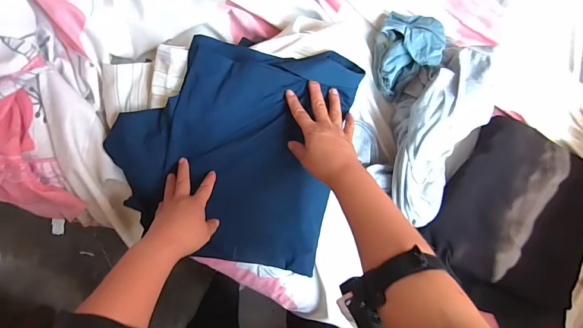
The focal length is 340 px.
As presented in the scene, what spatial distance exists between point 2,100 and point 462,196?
2.487 feet

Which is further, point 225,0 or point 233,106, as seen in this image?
point 225,0

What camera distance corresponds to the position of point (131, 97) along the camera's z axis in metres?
0.535

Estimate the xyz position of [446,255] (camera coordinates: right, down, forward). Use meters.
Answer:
(0.282, 0.166, 0.619)

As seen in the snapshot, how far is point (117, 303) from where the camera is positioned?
12.95 inches

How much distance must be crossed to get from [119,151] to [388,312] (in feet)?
1.467

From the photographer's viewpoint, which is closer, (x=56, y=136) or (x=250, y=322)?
(x=56, y=136)

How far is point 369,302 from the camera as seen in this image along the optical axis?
340 millimetres

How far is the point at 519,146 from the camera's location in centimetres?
59.0

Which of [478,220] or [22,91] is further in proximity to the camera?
[478,220]

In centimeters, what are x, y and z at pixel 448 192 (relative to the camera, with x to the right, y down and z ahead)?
(29.0, 5.2, 62.6)

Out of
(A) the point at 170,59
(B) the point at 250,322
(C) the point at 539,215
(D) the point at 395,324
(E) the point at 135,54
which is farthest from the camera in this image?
(B) the point at 250,322

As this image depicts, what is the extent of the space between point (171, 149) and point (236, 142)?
96 mm

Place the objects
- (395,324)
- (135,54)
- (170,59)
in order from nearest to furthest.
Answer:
1. (395,324)
2. (170,59)
3. (135,54)

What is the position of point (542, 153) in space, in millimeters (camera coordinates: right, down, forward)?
(450, -20, 608)

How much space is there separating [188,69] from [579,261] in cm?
79.9

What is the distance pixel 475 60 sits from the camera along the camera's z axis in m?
0.526

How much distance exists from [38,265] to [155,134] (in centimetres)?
92.9

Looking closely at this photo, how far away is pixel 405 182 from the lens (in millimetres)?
549

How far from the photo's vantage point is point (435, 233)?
0.628 metres

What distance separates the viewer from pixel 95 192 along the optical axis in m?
0.561

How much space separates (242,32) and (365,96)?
24.1 centimetres

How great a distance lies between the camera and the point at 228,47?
509 millimetres
